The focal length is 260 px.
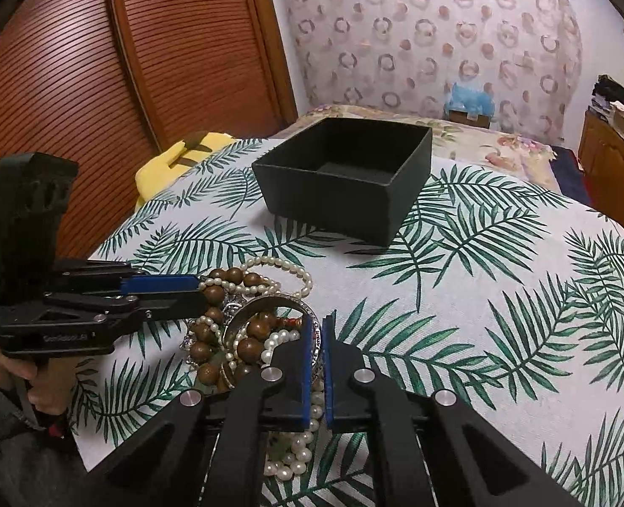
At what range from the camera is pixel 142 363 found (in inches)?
6.29

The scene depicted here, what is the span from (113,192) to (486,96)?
2.242m

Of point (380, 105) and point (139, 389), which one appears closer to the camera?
point (139, 389)

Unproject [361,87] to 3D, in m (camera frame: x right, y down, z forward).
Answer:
(0.398, -1.367, 1.794)

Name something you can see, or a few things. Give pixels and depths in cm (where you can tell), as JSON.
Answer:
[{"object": "silver bangle", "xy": [277, 302]}, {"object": "flowered bed", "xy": [467, 131], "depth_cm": 98.4}, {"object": "yellow plush toy", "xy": [180, 161], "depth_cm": 66.1}]

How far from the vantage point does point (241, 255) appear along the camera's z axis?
0.732ft

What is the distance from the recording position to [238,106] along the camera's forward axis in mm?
1049

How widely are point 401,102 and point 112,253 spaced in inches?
83.49

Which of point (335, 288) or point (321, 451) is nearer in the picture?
point (321, 451)

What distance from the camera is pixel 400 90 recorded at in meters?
1.665

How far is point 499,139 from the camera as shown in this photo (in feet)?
2.931

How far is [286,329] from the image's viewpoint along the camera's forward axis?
0.144 metres

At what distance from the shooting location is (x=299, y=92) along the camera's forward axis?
2.054m

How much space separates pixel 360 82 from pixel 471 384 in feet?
7.326

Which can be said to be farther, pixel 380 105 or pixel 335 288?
pixel 380 105

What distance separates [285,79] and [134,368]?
232.3cm

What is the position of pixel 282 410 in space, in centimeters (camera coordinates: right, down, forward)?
(-0.9, 4.6, 6.6)

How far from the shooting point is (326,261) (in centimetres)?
19.8
